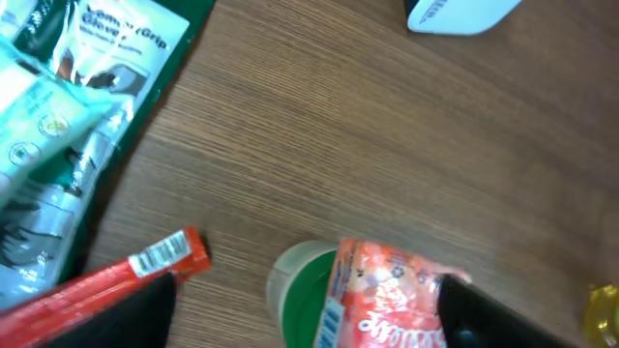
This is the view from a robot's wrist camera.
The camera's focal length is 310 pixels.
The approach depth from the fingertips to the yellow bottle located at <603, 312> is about 0.129 meters.
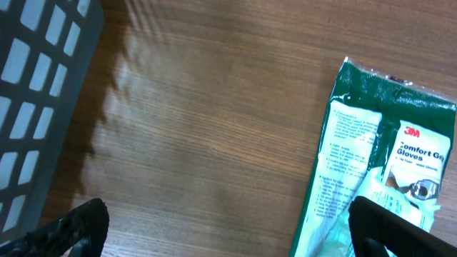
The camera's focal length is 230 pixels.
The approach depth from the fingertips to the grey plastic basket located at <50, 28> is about 0.109 meters.
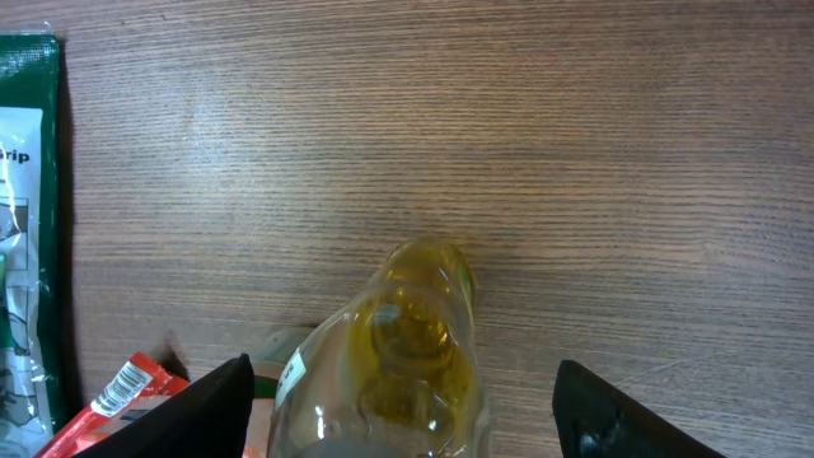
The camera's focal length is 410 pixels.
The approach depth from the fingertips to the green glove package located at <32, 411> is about 0.093 meters.
